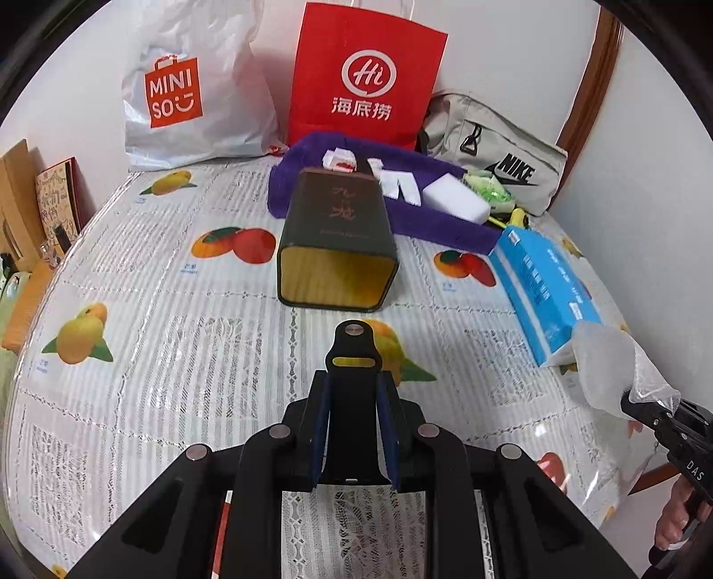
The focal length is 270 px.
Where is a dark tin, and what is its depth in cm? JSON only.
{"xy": [338, 240], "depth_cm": 17.1}
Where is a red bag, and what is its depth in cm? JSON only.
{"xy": [365, 75], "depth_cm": 30.5}
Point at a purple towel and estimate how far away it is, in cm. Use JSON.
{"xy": [446, 223], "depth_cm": 28.3}
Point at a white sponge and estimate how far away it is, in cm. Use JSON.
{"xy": [454, 198], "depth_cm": 30.9}
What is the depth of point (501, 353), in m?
0.22
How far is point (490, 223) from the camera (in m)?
0.32
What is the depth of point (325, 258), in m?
0.17
